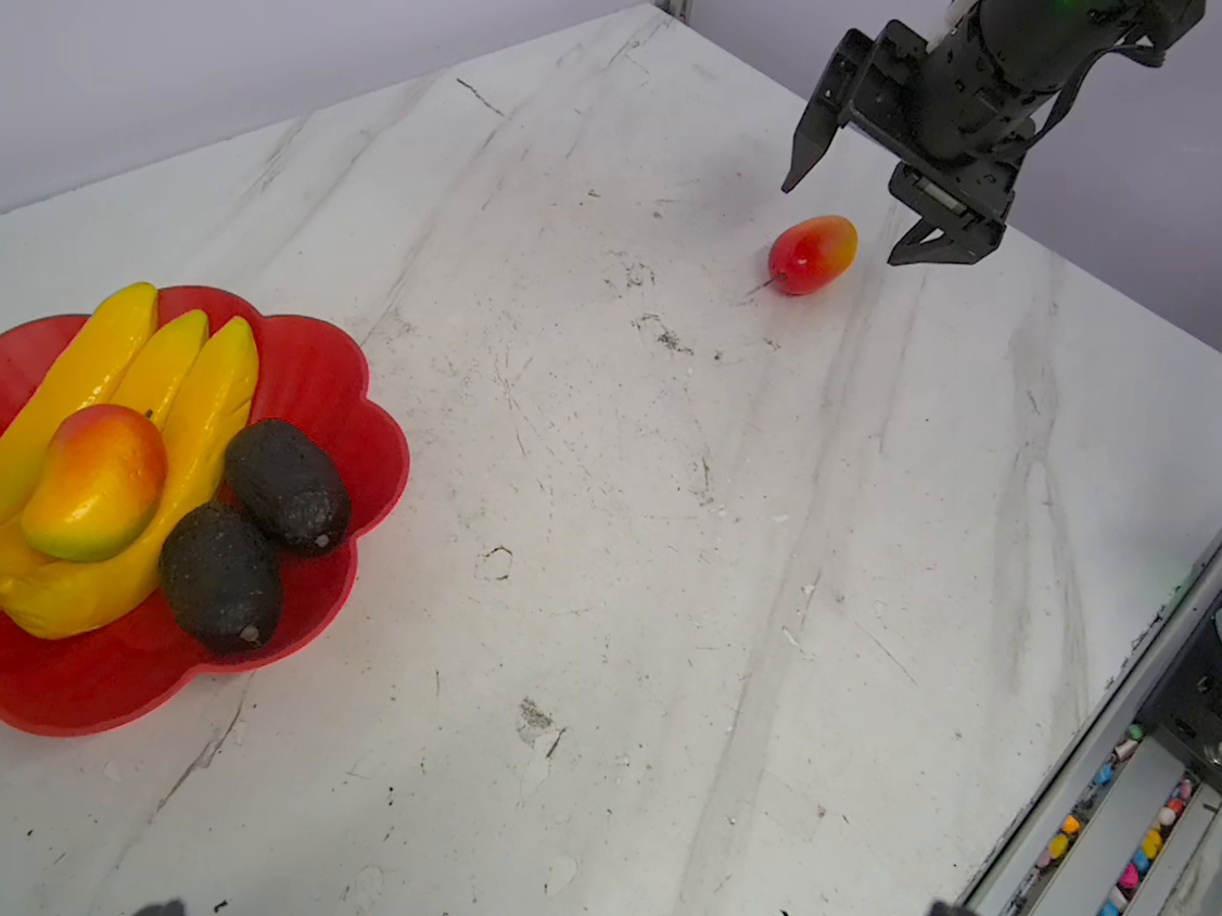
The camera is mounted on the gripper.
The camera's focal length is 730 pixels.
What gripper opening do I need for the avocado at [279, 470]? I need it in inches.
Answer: 1.8 in.
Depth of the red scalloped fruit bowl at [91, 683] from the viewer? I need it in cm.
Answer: 32.7 cm.
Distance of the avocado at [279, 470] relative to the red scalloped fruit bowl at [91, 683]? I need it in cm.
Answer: 12.1 cm.
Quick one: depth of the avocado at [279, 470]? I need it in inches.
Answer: 14.2 in.
